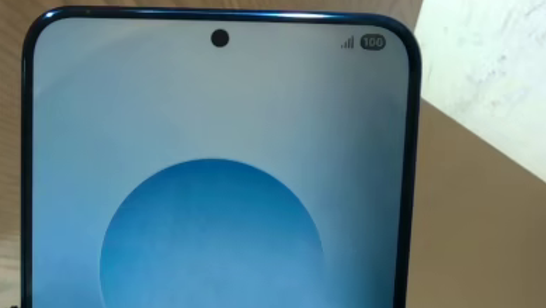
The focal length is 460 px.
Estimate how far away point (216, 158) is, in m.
0.09
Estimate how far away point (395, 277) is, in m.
0.09
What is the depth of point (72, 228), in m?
0.09
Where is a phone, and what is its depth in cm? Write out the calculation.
Location: (219, 121)
Edges: (23, 225), (409, 225)
Size in pixels = 409 - 23 = 386 px
True size ~ 7.7 cm
Depth = focal length * true size / size in pixels = 460 * 7.7 / 386 = 9.2 cm
